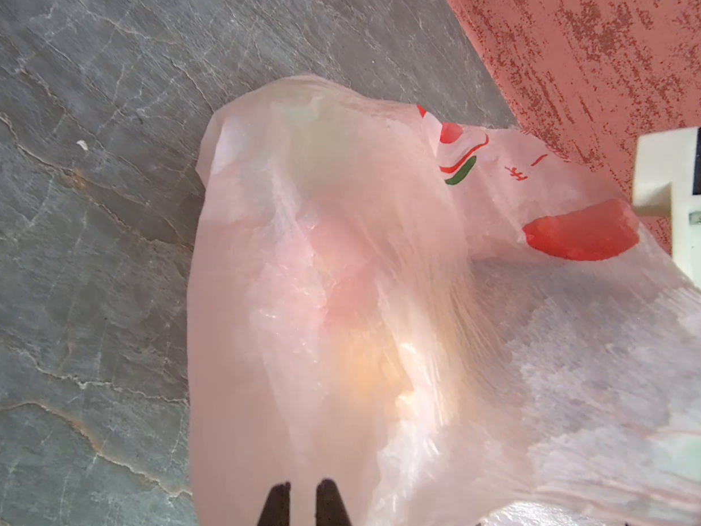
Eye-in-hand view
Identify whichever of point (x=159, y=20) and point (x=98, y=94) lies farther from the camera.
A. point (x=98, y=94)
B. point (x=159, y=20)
B

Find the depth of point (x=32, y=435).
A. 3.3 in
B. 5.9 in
B

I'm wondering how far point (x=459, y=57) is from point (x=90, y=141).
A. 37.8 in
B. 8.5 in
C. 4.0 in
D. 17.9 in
D

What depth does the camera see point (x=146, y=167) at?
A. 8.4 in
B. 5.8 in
A

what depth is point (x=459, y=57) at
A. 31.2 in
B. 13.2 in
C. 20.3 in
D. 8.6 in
C

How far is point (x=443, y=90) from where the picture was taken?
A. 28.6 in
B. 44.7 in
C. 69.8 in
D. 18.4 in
D

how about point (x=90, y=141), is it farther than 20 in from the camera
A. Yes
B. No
B

